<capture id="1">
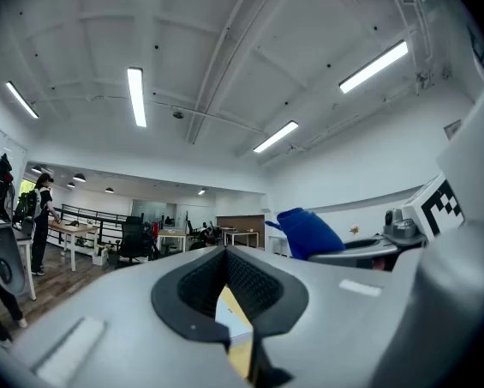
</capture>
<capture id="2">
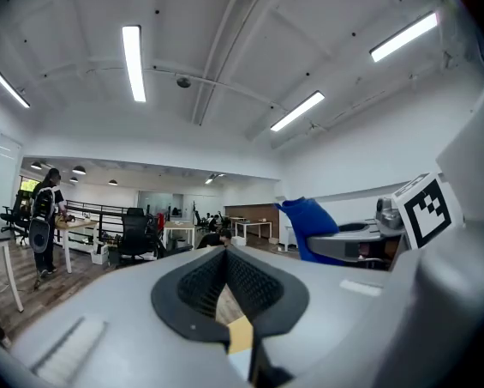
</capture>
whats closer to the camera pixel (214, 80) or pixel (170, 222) pixel (214, 80)
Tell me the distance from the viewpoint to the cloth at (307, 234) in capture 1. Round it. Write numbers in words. sixteen centimetres
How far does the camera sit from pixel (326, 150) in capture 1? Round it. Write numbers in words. three hundred nine centimetres
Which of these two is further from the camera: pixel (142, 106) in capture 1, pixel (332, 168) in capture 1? pixel (332, 168) in capture 1
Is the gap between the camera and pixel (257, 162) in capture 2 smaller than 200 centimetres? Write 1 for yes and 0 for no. 0
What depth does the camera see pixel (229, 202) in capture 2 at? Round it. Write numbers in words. six hundred sixty-two centimetres
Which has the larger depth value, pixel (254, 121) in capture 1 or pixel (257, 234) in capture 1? pixel (257, 234) in capture 1
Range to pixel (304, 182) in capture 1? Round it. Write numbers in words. three hundred sixty-five centimetres
